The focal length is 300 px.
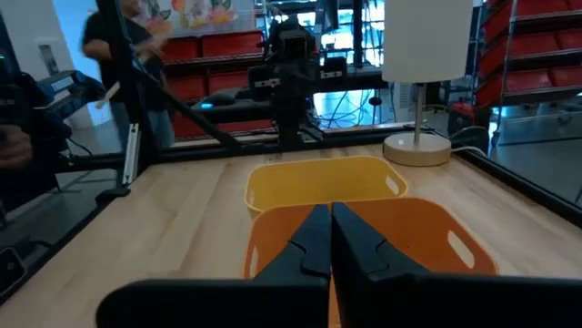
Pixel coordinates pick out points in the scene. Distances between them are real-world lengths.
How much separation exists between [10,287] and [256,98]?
430 millimetres

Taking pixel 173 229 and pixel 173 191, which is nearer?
pixel 173 229

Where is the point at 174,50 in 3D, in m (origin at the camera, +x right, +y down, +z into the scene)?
(-1.015, -0.985, 2.496)

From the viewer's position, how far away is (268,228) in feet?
1.06

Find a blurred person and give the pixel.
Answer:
[99,38]

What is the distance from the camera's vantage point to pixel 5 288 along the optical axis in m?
0.34

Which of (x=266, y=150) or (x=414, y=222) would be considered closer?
(x=414, y=222)

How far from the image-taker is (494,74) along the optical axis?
3.05m

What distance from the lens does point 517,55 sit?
115.06 inches

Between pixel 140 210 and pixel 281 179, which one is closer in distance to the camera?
pixel 281 179

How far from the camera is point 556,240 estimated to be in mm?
362

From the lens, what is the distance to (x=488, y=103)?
3.11 metres

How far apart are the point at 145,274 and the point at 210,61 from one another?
8.015 feet

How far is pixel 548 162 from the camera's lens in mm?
2568

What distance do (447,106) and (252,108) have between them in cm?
320.4

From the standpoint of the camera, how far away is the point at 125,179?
0.65m

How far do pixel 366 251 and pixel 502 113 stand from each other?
3.90 metres

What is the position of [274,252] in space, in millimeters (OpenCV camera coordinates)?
(-21, 96, 329)
